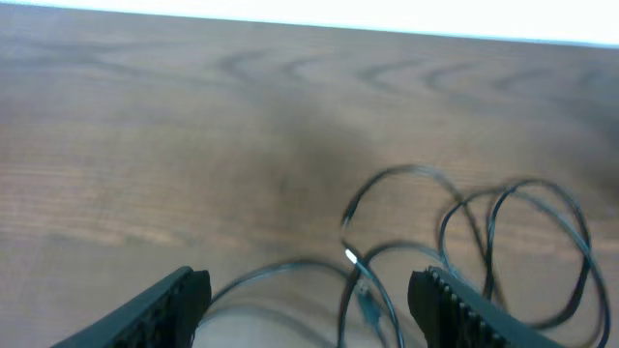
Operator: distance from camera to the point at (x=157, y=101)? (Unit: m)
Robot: 0.399 metres
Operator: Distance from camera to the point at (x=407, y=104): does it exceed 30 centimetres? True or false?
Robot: true
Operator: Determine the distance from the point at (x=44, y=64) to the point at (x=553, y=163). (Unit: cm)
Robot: 68.3 centimetres
